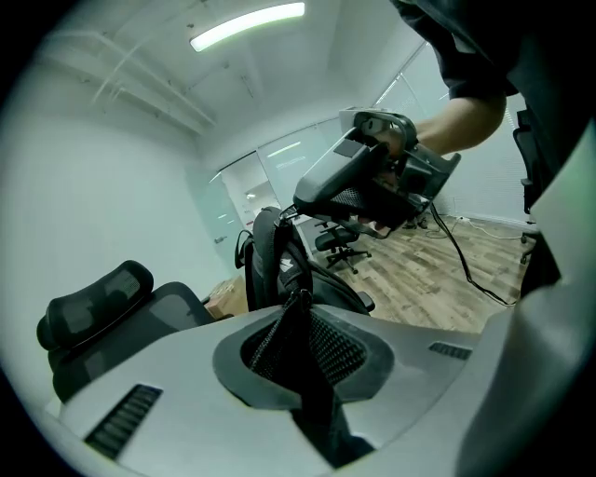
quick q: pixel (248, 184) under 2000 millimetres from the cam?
no
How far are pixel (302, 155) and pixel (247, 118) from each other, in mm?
approximately 1512 millimetres
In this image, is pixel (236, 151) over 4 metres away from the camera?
no
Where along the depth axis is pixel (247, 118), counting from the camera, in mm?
approximately 2463 millimetres
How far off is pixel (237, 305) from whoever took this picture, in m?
approximately 1.579 metres
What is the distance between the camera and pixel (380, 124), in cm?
approximately 12.2 centimetres
